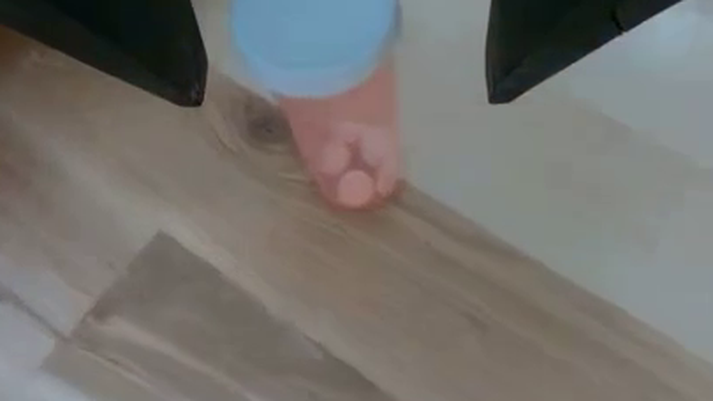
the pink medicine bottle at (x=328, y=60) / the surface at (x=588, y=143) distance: 9 centimetres
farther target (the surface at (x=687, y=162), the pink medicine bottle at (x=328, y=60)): the surface at (x=687, y=162)
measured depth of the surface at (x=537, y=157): 14 centimetres
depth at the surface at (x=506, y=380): 12 centimetres
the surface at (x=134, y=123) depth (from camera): 16 centimetres
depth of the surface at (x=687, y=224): 13 centimetres
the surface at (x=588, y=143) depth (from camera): 14 centimetres
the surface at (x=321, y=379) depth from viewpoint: 13 centimetres
